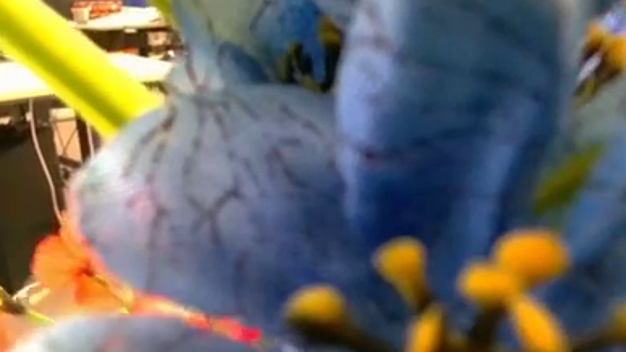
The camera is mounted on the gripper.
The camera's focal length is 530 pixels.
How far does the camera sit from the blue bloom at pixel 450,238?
6.9 cm

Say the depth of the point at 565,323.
6.0 cm

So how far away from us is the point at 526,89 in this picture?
6.5 cm

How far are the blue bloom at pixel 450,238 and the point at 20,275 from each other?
249.9 cm

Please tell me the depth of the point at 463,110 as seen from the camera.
6.6 cm

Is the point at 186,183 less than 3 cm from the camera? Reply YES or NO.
NO

